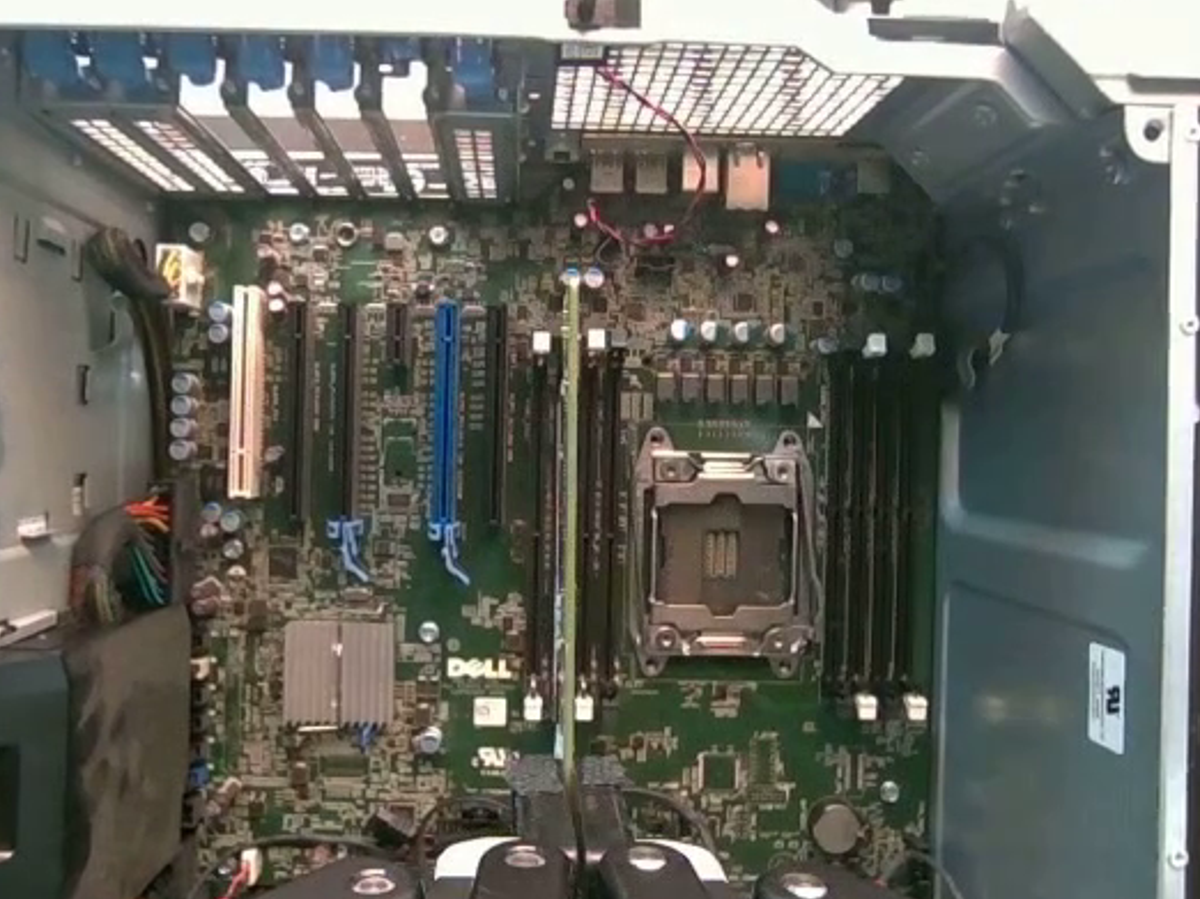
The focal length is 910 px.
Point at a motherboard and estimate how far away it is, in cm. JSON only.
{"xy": [672, 467], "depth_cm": 37.6}
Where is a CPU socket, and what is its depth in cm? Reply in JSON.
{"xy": [718, 543], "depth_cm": 37.9}
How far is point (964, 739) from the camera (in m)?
0.358
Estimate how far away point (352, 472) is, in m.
0.372
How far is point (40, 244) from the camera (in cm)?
28.9
